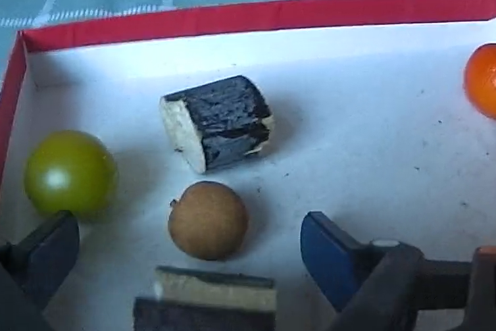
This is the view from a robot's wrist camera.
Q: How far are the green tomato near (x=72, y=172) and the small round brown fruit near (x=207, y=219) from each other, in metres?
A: I get 0.05 m.
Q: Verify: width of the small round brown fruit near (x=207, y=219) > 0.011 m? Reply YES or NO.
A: YES.
